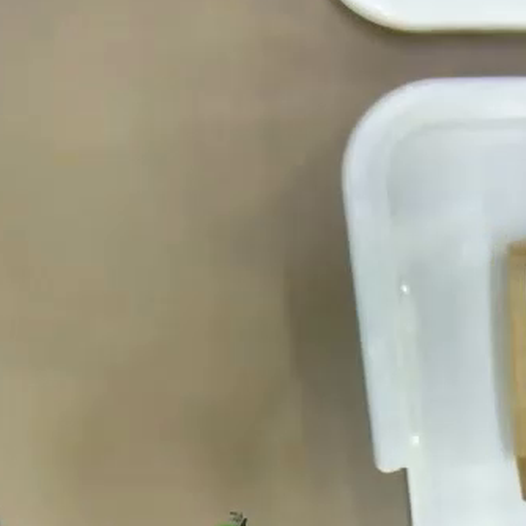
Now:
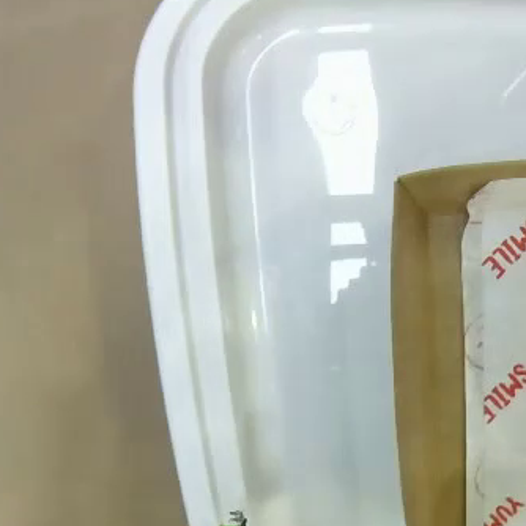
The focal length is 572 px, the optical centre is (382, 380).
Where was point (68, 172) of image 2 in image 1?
[264, 228]
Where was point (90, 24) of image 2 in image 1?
[271, 120]
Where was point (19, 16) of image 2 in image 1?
[203, 105]
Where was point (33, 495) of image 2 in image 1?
[226, 459]
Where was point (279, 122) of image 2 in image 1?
[425, 203]
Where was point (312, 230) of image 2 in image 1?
[444, 267]
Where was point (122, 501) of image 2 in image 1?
[302, 452]
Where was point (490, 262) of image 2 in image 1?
out of view
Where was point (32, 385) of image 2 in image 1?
[232, 377]
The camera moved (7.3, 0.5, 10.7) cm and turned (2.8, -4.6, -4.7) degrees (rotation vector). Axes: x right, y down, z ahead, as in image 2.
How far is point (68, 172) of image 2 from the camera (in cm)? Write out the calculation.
In image 1: (264, 228)
Lens distortion: too large to triangulate
Depth by eye ≈ 15.9 cm
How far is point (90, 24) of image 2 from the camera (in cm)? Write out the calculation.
In image 1: (271, 120)
Lens distortion: too large to triangulate
Depth by eye ≈ 14.4 cm
